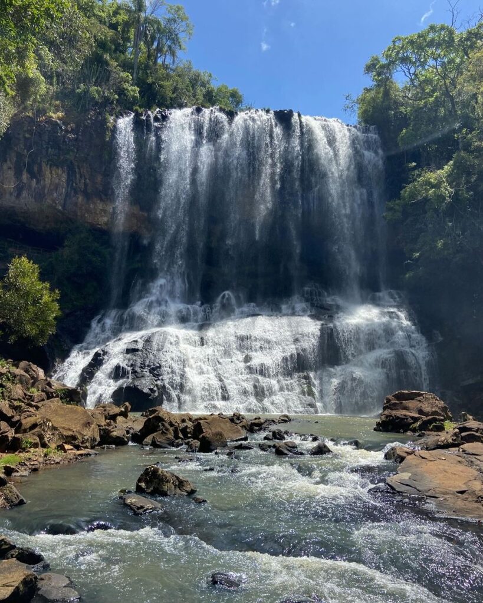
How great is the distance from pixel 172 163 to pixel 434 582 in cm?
3745

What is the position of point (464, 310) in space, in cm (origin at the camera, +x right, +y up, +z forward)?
(1518, -58, 3097)

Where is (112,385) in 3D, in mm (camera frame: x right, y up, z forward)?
(-7155, -4656, 25203)

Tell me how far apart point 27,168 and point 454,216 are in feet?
104

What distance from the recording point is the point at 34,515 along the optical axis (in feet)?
23.9

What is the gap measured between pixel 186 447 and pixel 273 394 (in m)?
12.9

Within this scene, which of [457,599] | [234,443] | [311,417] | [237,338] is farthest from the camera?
[237,338]

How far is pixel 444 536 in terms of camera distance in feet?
22.0

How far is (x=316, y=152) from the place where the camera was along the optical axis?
128 feet

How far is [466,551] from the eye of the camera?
20.3 ft

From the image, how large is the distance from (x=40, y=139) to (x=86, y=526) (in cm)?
3498

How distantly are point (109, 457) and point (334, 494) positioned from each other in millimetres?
6276

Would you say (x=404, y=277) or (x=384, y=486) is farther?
(x=404, y=277)

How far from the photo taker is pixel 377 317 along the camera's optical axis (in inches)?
1220

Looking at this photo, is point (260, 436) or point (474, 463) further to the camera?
point (260, 436)

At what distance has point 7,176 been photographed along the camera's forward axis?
3409 centimetres

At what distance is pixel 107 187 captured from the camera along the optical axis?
37.3 metres

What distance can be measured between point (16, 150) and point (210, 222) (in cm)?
1576

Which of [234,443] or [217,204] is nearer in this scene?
[234,443]

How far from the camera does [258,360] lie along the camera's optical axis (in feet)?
91.0

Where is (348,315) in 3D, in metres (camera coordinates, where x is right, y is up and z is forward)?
(7.60, -0.99, 32.38)

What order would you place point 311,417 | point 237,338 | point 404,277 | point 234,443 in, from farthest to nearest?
point 404,277 → point 237,338 → point 311,417 → point 234,443

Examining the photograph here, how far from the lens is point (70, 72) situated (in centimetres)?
3847
